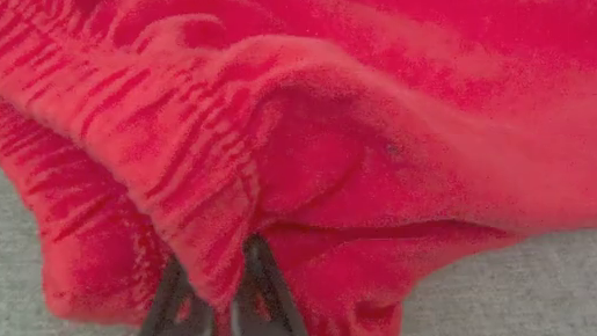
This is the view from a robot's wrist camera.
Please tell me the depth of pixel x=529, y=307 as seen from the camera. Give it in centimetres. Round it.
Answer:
14 centimetres
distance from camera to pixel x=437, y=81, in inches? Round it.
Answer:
6 inches
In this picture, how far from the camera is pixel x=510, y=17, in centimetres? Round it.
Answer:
17 centimetres
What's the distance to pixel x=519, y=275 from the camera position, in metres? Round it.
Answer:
0.14 metres
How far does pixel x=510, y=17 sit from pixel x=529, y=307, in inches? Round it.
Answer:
3 inches
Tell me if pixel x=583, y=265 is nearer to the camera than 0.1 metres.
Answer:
no
